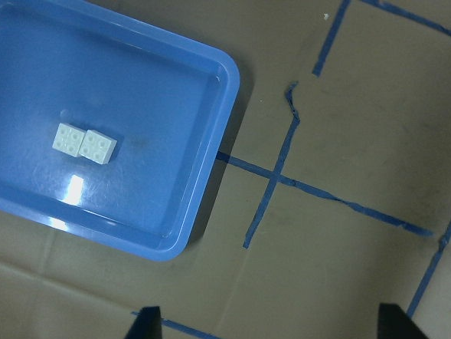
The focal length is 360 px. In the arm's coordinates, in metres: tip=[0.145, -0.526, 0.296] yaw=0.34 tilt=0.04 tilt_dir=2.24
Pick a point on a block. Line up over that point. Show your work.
Block: at (68, 138)
Spot straight below the gripper: (254, 212)
Gap right in the image ≈ -0.225 m
Gap up in the image ≈ 0.099 m
Image right, in the arm's axes = (cos(yaw), sin(yaw)) = (cos(0.34), sin(0.34)) = (0.943, 0.333)
Image up, in the arm's axes = (-sin(yaw), cos(yaw)) = (-0.333, 0.943)
Move = gap right × image right + gap up × image up = -0.225 × (0.943, 0.333) + 0.099 × (-0.333, 0.943) = (-0.245, 0.018) m
New position = tip + move = (0.145, -0.526) + (-0.245, 0.018) = (-0.100, -0.508) m
Length of the move = √((-0.245)² + 0.018²) = 0.246 m
Lined up before the move (within 0.02 m)? 0.246 ≥ 0.02, so no
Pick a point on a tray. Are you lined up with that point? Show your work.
Tray: at (83, 65)
Spot straight below the gripper: (254, 212)
Gap right in the image ≈ -0.207 m
Gap up in the image ≈ 0.188 m
Image right, in the arm's axes = (cos(yaw), sin(yaw)) = (cos(0.34), sin(0.34)) = (0.943, 0.333)
Image up, in the arm's axes = (-sin(yaw), cos(yaw)) = (-0.333, 0.943)
Move = gap right × image right + gap up × image up = -0.207 × (0.943, 0.333) + 0.188 × (-0.333, 0.943) = (-0.258, 0.108) m
New position = tip + move = (0.145, -0.526) + (-0.258, 0.108) = (-0.113, -0.418) m
Length of the move = √((-0.258)² + 0.108²) = 0.280 m
Lined up (within 0.02 m)? 0.280 ≥ 0.02, so no
